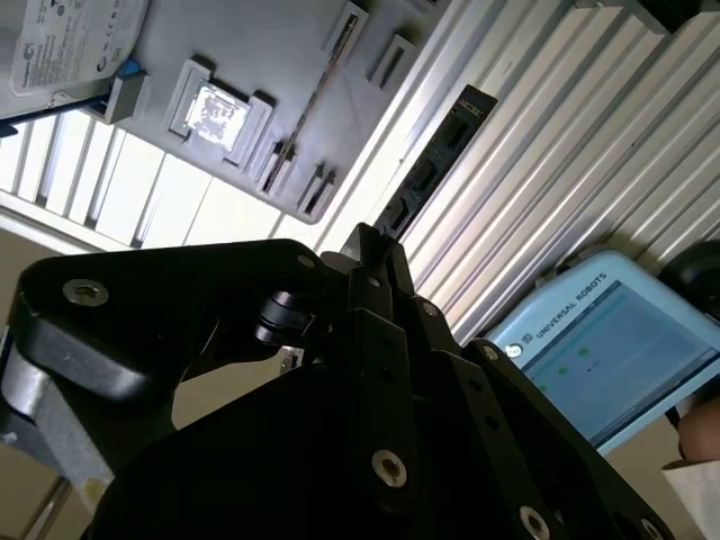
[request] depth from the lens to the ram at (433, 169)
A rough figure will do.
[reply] 14cm
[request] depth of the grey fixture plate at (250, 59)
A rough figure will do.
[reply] 31cm
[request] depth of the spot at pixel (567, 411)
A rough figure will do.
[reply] 46cm
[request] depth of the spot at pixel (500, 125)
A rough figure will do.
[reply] 34cm
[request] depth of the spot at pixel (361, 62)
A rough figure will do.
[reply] 31cm
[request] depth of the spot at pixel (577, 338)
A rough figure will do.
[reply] 41cm
